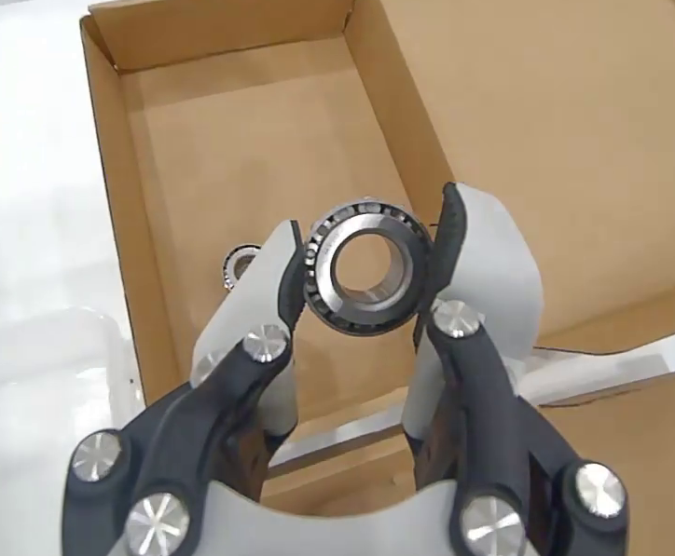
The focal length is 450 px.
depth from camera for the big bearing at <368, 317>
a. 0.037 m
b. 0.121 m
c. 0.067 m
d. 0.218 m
b
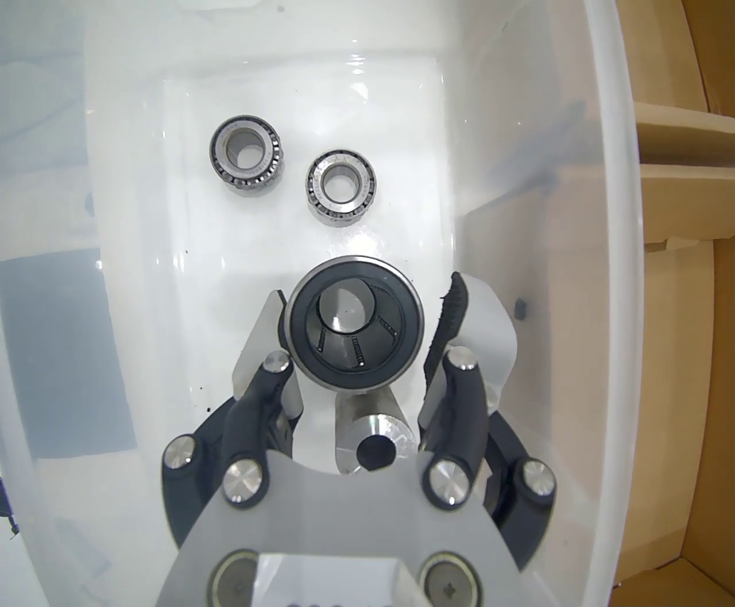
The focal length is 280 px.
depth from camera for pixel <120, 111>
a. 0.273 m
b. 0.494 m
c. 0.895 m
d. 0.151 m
d
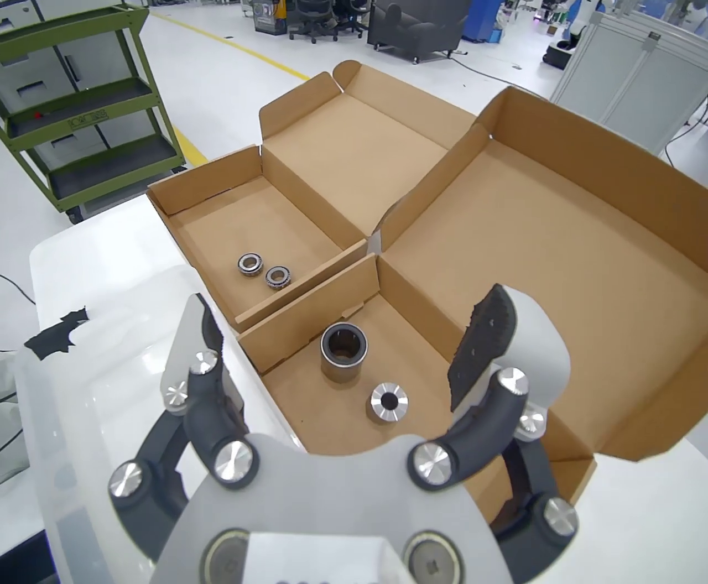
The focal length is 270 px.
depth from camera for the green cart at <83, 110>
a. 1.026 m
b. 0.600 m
a
